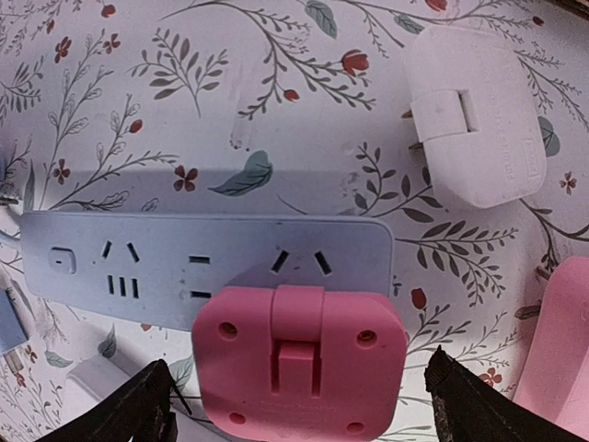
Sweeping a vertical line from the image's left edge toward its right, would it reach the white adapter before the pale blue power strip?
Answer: No.
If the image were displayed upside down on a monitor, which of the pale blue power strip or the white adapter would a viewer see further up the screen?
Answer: The pale blue power strip.
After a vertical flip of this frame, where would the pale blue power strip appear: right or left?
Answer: Left.
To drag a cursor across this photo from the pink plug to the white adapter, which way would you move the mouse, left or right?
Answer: Right.
